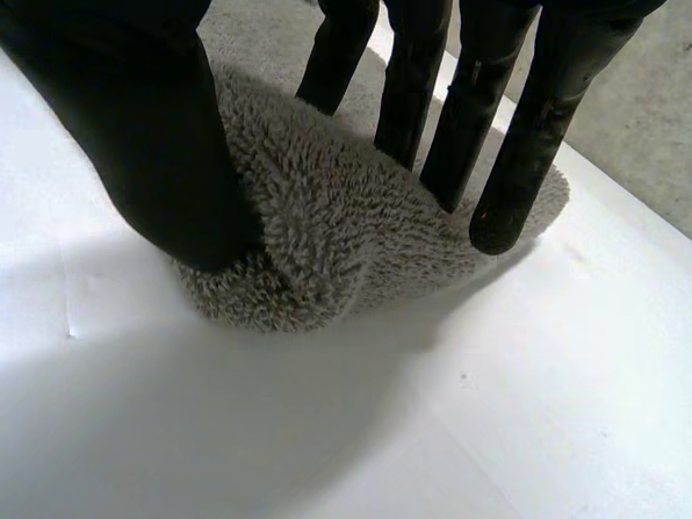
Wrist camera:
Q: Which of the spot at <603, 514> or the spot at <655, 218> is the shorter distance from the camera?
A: The spot at <603, 514>
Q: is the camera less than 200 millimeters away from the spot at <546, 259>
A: No
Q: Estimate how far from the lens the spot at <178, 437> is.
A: About 99 millimeters
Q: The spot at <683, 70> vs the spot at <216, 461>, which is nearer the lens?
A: The spot at <216, 461>
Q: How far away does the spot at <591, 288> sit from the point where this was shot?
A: About 260 millimeters
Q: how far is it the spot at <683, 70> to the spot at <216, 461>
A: About 630 millimeters
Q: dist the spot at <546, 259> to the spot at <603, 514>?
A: About 144 millimeters
